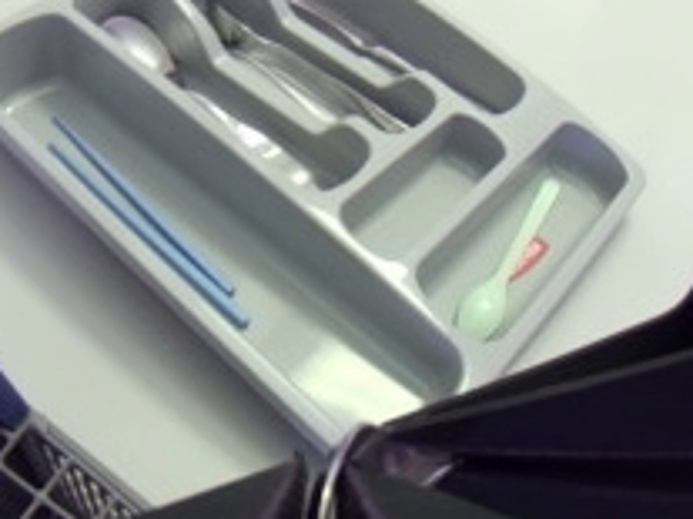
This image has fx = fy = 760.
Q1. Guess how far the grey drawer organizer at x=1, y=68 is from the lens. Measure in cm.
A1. Somewhere near 43.6 cm.

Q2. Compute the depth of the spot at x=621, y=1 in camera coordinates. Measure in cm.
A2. Looks like 65.5 cm.

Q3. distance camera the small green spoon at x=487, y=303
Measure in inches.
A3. 16.3 in.

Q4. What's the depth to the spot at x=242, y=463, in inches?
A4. Depth: 13.9 in.

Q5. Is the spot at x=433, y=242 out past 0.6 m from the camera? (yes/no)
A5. no

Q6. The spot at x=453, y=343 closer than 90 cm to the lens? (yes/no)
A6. yes

